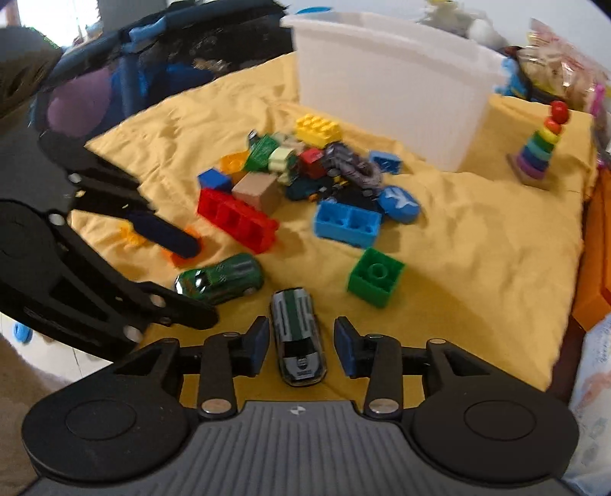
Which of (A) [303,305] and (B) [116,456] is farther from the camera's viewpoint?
(A) [303,305]

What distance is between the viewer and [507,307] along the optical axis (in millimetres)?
183

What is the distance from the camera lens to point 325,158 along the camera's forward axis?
23.0cm

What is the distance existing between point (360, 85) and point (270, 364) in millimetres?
291

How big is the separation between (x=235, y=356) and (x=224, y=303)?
0.098 metres

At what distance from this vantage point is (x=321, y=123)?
259mm

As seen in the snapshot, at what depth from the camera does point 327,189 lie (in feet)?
0.803

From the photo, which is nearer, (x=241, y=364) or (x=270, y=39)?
(x=241, y=364)

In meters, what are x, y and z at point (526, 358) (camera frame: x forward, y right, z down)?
(0.155, 0.168, 0.077)

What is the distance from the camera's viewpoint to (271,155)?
9.14 inches

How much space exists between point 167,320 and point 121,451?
0.107 metres

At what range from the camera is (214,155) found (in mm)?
294

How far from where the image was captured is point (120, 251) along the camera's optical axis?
0.210 metres

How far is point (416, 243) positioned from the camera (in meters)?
0.221

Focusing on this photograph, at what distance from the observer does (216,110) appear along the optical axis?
34.3 centimetres

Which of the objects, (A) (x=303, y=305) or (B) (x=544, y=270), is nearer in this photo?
(A) (x=303, y=305)

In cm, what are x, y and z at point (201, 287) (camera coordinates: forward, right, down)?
(18.0, -6.8, 2.1)

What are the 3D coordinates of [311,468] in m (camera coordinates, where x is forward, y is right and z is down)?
(0.037, 0.001, 0.035)

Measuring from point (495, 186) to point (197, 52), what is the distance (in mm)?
1141

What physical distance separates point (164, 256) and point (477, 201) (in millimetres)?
297

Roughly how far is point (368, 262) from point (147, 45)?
0.601 meters

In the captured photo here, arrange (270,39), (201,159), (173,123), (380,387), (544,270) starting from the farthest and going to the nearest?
(270,39) > (173,123) > (201,159) > (544,270) > (380,387)

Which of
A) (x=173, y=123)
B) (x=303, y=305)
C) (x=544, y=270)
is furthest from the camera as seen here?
(x=173, y=123)
